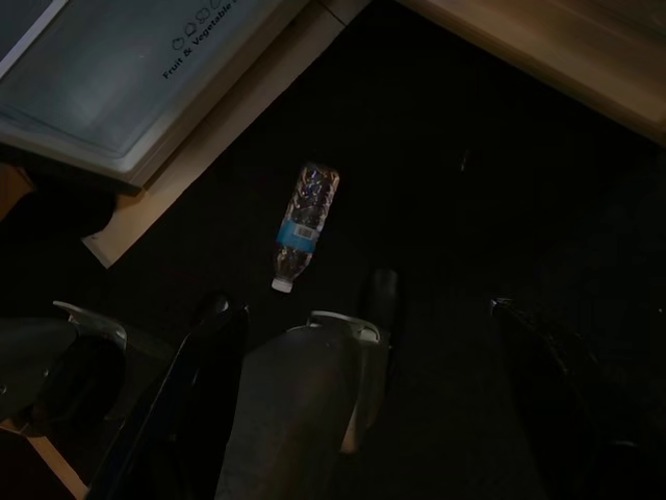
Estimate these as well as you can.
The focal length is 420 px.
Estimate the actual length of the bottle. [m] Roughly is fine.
0.20 metres
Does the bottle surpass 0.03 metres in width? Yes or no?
yes
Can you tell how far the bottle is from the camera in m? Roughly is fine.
0.64 metres
